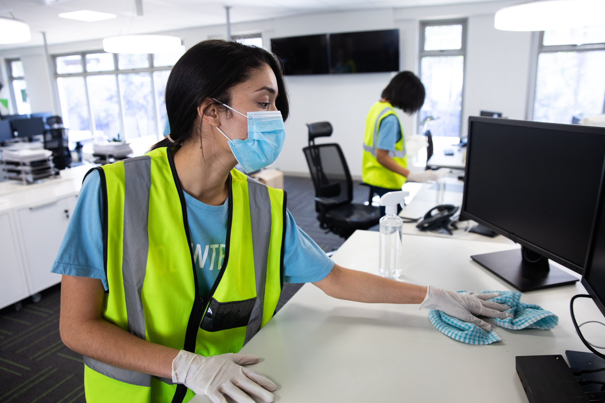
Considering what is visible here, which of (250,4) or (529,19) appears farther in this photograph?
(250,4)

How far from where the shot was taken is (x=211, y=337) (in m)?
1.04

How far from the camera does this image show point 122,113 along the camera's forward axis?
29.4 feet

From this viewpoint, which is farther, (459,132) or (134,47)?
(459,132)

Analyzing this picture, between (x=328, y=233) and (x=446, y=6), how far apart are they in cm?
379

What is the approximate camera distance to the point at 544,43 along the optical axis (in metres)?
5.38

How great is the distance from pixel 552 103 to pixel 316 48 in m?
3.46

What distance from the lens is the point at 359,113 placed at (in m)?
6.23

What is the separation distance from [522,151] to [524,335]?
574 mm

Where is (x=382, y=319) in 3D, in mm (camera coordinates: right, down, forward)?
(219, 321, 1080)

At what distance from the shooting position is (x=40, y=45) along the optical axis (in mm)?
9113

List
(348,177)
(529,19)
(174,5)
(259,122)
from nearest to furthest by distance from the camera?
(259,122) < (529,19) < (348,177) < (174,5)

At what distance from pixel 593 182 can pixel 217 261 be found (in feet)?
3.28

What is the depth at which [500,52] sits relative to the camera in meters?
5.47

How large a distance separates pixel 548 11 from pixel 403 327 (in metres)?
2.05

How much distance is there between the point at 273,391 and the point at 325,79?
602cm

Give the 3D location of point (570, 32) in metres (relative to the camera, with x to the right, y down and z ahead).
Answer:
(3.55, -2.24, 5.23)

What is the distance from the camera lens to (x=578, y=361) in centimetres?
86

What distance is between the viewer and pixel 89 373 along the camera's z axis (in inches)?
37.4

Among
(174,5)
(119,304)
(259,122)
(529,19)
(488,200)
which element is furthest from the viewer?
(174,5)

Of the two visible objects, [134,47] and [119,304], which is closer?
[119,304]

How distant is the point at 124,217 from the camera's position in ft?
3.00

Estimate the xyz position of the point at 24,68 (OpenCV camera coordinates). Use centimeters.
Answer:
(-661, -317, 953)
